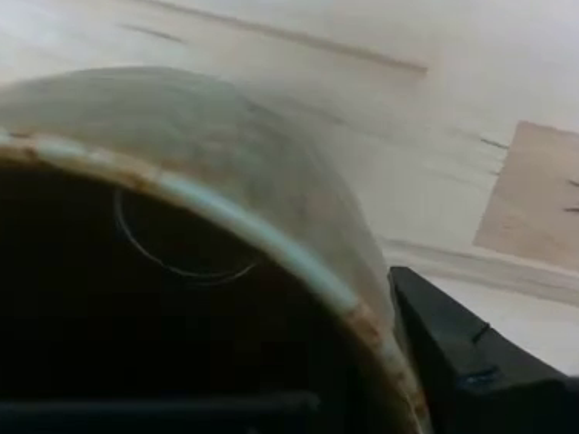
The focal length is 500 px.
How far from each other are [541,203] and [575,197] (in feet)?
0.034

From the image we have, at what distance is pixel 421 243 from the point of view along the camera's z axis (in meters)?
0.168

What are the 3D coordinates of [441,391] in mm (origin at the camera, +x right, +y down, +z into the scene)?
(21, 24, 69)

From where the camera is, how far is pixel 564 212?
0.156m

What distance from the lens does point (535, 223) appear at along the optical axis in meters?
0.159

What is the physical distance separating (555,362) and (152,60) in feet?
0.573

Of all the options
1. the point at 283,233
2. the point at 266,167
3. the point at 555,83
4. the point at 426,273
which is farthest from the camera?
the point at 426,273

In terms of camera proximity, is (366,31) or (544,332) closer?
(366,31)

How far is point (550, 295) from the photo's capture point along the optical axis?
168 mm

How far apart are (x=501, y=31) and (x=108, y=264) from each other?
13.4 cm

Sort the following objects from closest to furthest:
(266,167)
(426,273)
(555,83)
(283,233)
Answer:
(283,233), (266,167), (555,83), (426,273)

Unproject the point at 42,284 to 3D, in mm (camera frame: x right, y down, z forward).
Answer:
(-64, 17, 131)

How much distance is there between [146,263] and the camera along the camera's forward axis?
0.536 feet

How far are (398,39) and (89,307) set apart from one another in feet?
0.386

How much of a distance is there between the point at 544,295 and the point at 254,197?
142 millimetres

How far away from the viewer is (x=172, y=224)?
0.535ft

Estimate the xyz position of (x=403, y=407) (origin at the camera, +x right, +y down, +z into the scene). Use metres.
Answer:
(0.015, 0.025, 0.065)

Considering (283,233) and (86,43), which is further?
(86,43)

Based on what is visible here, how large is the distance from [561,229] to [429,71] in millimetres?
68

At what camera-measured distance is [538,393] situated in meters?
0.047

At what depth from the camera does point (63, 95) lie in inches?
3.05

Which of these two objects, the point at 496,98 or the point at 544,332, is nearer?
the point at 496,98

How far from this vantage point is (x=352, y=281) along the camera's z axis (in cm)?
6.5
